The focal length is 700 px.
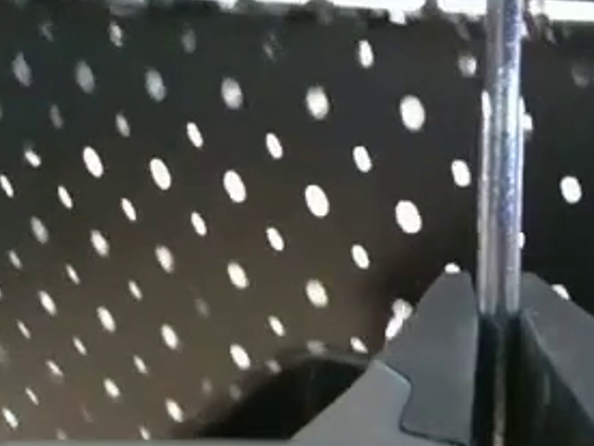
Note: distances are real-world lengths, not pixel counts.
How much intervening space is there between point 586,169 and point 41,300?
0.18m

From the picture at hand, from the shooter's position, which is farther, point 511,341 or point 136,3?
point 136,3

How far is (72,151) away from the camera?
0.22 m

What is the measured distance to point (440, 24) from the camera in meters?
0.15

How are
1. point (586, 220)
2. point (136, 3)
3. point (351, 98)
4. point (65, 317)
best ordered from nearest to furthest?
point (586, 220) → point (351, 98) → point (136, 3) → point (65, 317)

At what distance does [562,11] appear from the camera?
0.414 feet

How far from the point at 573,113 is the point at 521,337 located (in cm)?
7.0

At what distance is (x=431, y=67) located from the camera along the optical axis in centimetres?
15.2

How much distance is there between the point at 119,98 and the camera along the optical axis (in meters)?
0.20

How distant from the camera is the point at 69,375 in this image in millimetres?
250

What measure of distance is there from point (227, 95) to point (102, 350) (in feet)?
0.33

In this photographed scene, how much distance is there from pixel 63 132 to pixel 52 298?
0.188 feet

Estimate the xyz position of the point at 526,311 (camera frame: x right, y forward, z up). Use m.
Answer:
(0.029, 0.087, -0.011)

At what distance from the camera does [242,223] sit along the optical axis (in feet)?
0.63

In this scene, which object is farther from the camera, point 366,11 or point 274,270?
point 274,270

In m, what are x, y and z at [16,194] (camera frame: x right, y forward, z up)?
(-0.086, 0.236, 0.009)

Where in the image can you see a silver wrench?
(493, 108)

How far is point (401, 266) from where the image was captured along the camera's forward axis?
168mm
